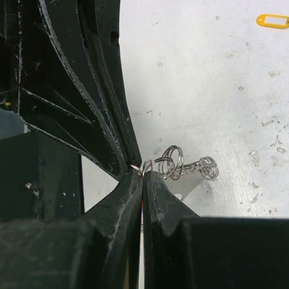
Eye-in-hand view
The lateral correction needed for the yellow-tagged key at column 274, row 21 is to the right.
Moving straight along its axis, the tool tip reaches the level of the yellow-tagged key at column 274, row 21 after 0.308 m.
